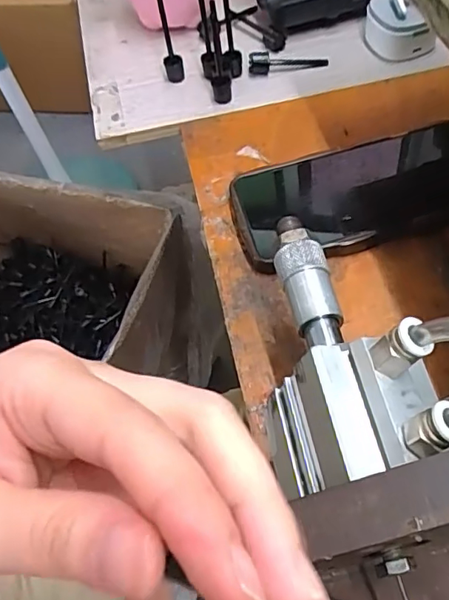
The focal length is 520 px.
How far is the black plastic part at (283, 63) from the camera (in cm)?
41.9
